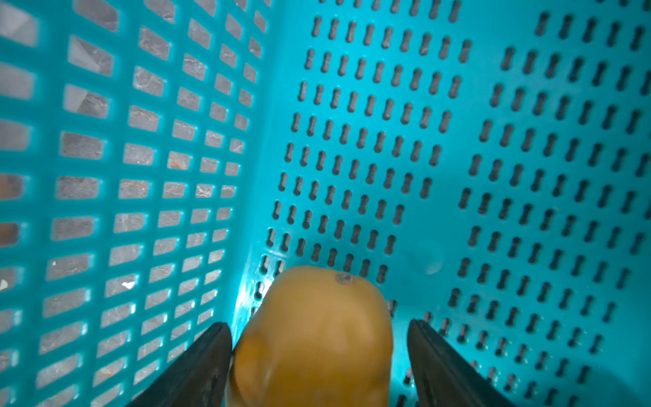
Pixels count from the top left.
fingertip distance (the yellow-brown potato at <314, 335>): 2 centimetres
